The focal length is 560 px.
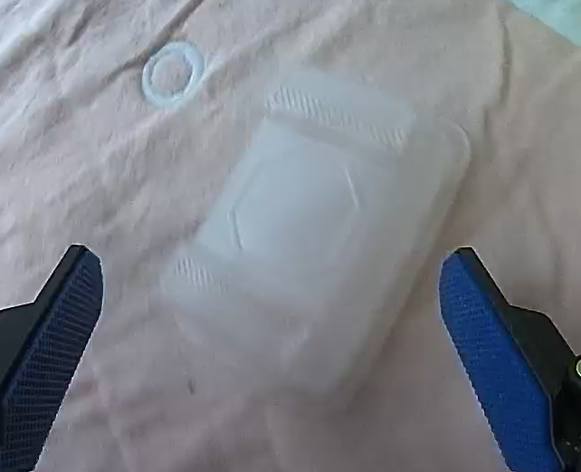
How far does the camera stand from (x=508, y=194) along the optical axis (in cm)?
14.1

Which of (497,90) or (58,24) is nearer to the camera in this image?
(497,90)

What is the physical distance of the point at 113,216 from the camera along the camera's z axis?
0.182 m

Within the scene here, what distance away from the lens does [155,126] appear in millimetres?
188

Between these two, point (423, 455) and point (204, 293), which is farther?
point (204, 293)

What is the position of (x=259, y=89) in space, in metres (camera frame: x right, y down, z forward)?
(-0.010, -0.048, 0.177)

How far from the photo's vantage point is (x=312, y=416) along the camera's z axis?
5.61 inches

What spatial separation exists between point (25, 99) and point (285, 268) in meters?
0.143

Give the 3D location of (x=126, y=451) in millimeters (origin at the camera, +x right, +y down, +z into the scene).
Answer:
(-48, 68, 156)

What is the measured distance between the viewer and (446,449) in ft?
0.421

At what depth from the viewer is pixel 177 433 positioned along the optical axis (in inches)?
6.02

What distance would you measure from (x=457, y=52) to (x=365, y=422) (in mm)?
109

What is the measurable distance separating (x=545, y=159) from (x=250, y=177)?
0.282 ft

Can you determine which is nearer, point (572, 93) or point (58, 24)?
point (572, 93)

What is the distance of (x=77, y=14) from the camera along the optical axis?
21.6cm

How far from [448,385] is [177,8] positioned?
16.5 centimetres

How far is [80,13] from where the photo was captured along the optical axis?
21.5 cm
